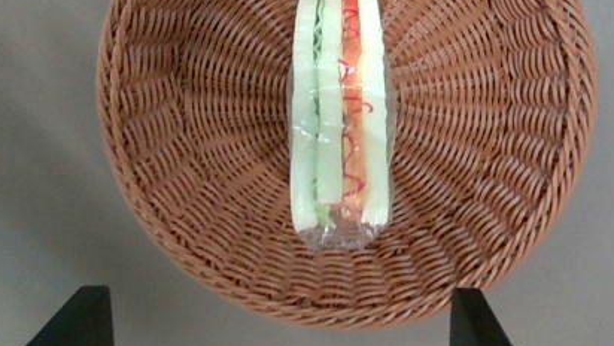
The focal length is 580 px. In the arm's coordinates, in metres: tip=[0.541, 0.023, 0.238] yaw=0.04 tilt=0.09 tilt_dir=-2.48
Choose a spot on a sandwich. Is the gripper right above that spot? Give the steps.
Sandwich: pixel (340, 126)
Spot straight below the gripper: (320, 163)
Offset right in the picture ≈ 0.010 m
Offset up in the picture ≈ 0.016 m
Picture right, in the arm's axes = (cos(yaw), sin(yaw)) = (cos(0.04), sin(0.04)) = (0.999, 0.040)
Picture up, in the arm's axes = (-sin(yaw), cos(yaw)) = (-0.040, 0.999)
Move = offset right × picture right + offset up × picture up = 0.010 × (0.999, 0.040) + 0.016 × (-0.040, 0.999) = (0.009, 0.016) m
Target = tip + move = (0.541, 0.023) + (0.009, 0.016) = (0.550, 0.039) m
Length of the move = √(0.009² + 0.016²) = 0.018 m
Lined up (within 0.02 m)? 0.018 < 0.02, so yes
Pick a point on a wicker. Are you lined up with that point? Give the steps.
Wicker: pixel (283, 285)
Spot straight below the gripper: (320, 163)
Offset right in the picture ≈ -0.031 m
Offset up in the picture ≈ -0.110 m
Picture right, in the arm's axes = (cos(yaw), sin(yaw)) = (cos(0.04), sin(0.04)) = (0.999, 0.040)
Picture up, in the arm's axes = (-sin(yaw), cos(yaw)) = (-0.040, 0.999)
Move = offset right × picture right + offset up × picture up = -0.031 × (0.999, 0.040) + (-0.110) × (-0.040, 0.999) = (-0.027, -0.111) m
Target = tip + move = (0.541, 0.023) + (-0.027, -0.111) = (0.514, -0.088) m
Length of the move = √((-0.027)² + (-0.111)²) = 0.114 m
Lined up (within 0.02 m)? 0.114 ≥ 0.02, so no
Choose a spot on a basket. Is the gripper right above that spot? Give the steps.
Basket: pixel (192, 88)
Spot straight below the gripper: (320, 163)
Offset right in the picture ≈ -0.094 m
Offset up in the picture ≈ 0.018 m
Picture right, in the arm's axes = (cos(yaw), sin(yaw)) = (cos(0.04), sin(0.04)) = (0.999, 0.040)
Picture up, in the arm's axes = (-sin(yaw), cos(yaw)) = (-0.040, 0.999)
Move = offset right × picture right + offset up × picture up = -0.094 × (0.999, 0.040) + 0.018 × (-0.040, 0.999) = (-0.095, 0.014) m
Target = tip + move = (0.541, 0.023) + (-0.095, 0.014) = (0.446, 0.037) m
Length of the move = √((-0.095)² + 0.014²) = 0.096 m
Lined up (within 0.02 m)? 0.096 ≥ 0.02, so no
